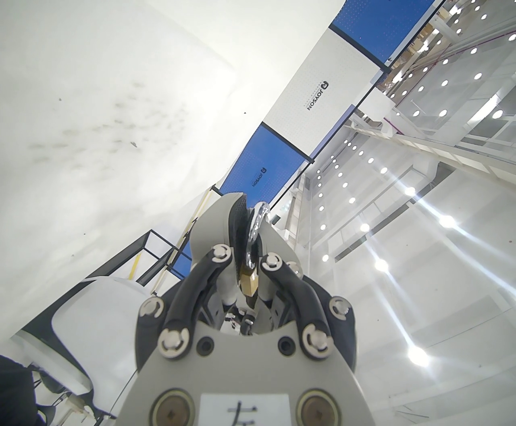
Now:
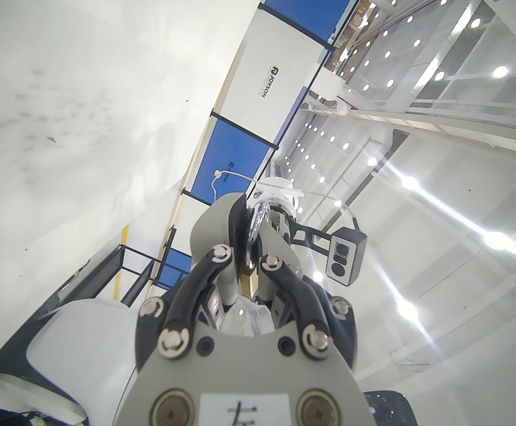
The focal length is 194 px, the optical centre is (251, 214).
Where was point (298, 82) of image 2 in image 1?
[346, 99]
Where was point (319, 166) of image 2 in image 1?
[351, 185]
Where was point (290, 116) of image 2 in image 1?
[332, 132]
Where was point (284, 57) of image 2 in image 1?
[336, 73]
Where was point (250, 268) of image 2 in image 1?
moved
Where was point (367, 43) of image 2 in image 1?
[425, 69]
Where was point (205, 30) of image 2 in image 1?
[278, 50]
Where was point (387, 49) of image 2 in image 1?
[445, 77]
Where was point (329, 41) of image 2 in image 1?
[387, 63]
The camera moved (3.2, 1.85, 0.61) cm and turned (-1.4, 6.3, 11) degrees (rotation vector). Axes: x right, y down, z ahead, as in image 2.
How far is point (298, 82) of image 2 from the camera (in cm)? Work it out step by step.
In image 1: (346, 99)
Lens distortion: small
Without the rotation = (346, 99) rotated by (1.4, -6.3, -11) degrees = (299, 84)
Parallax in y = 84 - 82 = 2 px, too small to triangulate
Estimated depth ~ 275.9 cm
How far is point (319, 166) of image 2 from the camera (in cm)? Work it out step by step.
In image 1: (351, 185)
Lens distortion: small
Without the rotation = (351, 185) rotated by (1.4, -6.3, -11) degrees = (319, 166)
Parallax in x = 319 - 319 = 0 px, too small to triangulate
Estimated depth ~ 672.8 cm
